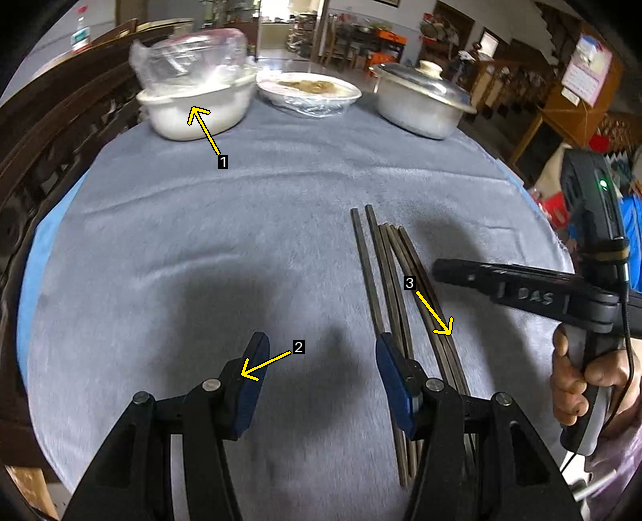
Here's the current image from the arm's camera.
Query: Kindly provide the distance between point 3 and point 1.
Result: about 37.4 centimeters
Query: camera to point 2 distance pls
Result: about 8.3 centimeters
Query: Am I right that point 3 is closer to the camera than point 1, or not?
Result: yes
